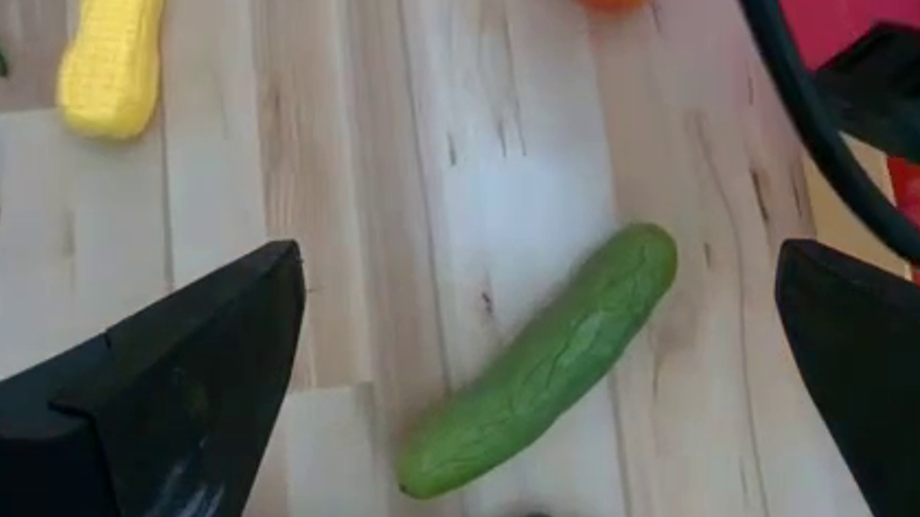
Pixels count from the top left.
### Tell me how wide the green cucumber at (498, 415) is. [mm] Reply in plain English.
Best guess: 36 mm.

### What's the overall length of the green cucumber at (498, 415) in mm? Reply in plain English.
Around 161 mm long.

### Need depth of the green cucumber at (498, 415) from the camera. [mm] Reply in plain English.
Its depth is about 300 mm.

